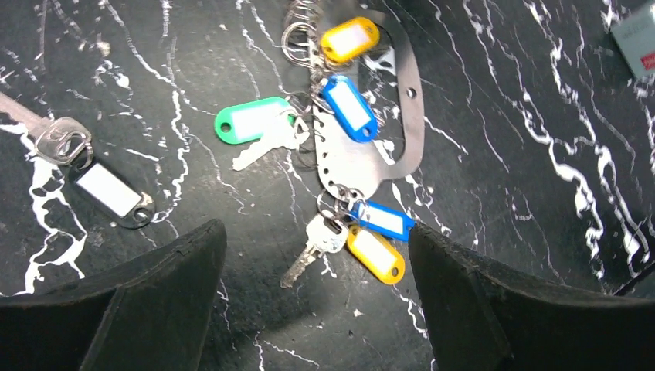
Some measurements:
how far sideways is the green key from the tool tip
I need it in centimetres. Round it. Count right as positive. -5
what sideways move puts the gripper in line with the yellow tag at 371,249 (centimetres)? Round it. Count right as positive. 3
What lateral correction lines the TCP up with the blue tag at 353,112 (centimetres)? Round it. Use signs: + is right. 2
How far must I push the gripper forward so the fingertips line up with the blue tag at 353,112 (centimetres)? Round it. 10
